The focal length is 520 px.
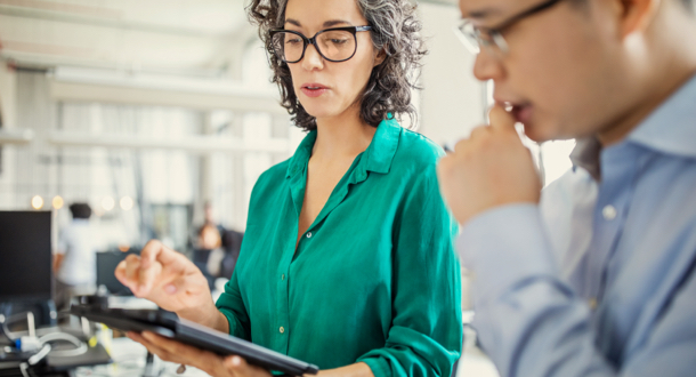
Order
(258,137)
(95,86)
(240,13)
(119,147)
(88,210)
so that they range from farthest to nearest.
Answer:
(258,137) > (240,13) > (88,210) > (119,147) > (95,86)

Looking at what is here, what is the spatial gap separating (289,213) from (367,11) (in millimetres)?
450

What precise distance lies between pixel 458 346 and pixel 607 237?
0.46 meters

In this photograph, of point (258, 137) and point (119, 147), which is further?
point (258, 137)

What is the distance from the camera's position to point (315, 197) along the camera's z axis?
3.65 ft

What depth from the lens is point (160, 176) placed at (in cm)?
1144

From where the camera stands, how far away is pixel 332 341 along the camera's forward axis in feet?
3.09

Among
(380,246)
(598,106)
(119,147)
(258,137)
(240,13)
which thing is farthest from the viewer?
(258,137)

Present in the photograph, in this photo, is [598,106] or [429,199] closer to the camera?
[598,106]

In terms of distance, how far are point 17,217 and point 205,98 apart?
1266 millimetres

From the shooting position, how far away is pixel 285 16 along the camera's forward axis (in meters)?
1.09

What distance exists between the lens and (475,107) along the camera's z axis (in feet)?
20.6

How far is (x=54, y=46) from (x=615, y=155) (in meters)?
9.43

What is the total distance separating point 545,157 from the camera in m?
5.21

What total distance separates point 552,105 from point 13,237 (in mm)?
2293

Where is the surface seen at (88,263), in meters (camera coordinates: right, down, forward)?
(-2.75, 0.79, 5.45)

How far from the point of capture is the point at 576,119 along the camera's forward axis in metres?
0.54

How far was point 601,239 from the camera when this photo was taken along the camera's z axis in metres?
0.58

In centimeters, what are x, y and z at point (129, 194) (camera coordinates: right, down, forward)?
(-471, 14, 1110)

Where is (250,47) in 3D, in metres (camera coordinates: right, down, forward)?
(-1.69, -2.44, 8.94)

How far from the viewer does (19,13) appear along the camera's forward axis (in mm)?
7758

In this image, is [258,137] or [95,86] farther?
[258,137]

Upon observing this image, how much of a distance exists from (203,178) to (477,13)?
38.7 feet
